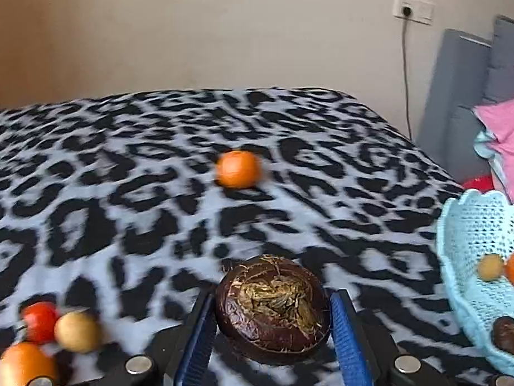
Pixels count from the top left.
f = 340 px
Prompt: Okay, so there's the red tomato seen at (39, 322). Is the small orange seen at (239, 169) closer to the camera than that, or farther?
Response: Farther.

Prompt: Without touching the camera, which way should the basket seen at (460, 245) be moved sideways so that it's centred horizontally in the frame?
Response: Left.

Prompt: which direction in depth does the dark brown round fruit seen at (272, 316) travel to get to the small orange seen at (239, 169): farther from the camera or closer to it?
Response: Farther.

